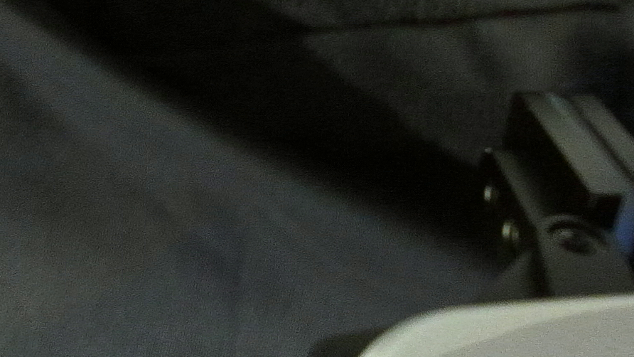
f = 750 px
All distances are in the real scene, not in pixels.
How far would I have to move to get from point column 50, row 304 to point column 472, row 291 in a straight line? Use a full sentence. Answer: The 3D distance between point column 50, row 304 and point column 472, row 291 comes to 12.9 cm.
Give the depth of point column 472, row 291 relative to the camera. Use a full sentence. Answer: The camera's distance to point column 472, row 291 comes out to 11.2 cm.
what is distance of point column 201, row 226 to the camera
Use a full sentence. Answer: The range from the camera to point column 201, row 226 is 19.2 cm.
